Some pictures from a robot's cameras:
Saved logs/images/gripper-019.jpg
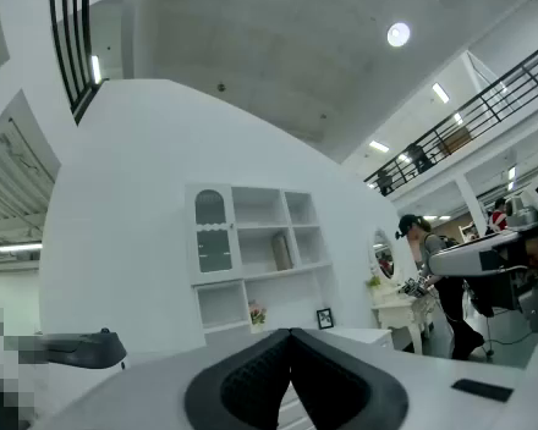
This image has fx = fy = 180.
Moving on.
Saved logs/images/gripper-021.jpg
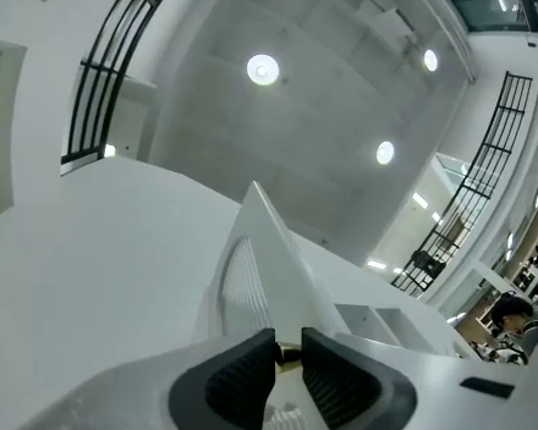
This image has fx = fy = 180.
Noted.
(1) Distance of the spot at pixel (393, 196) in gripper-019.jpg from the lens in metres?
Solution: The spot at pixel (393, 196) in gripper-019.jpg sits about 4.29 m away.
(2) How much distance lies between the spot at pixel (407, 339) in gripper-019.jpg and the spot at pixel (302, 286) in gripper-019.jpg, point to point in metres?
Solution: Around 1.44 m.
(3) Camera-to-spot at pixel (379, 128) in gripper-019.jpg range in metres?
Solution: About 5.33 m.
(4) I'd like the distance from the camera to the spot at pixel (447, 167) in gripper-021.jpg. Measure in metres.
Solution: I'd say 4.38 m.
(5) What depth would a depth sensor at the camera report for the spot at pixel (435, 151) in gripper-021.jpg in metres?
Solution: 4.33 m from the camera.
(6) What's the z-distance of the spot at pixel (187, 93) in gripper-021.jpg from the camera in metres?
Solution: 3.44 m or so.
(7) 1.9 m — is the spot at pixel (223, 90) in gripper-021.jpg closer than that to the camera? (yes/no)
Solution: No.
